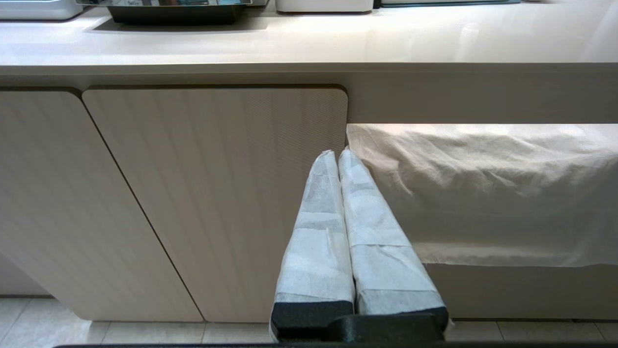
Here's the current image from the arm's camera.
Query: the depth at the cabinet door near <215, 194>?
A. 63.1 cm
B. 137.1 cm
Result: A
Query: Give me the direct distance from the cabinet door near <215, 194> to the surface at <281, 43>.
A. 63.4 cm
B. 15.0 cm
C. 30.8 cm
D. 7.3 cm
Result: C
Query: I need to know which is nearer the camera, the surface at <281, 43> or the surface at <519, 208>.
A. the surface at <281, 43>
B. the surface at <519, 208>
Result: A
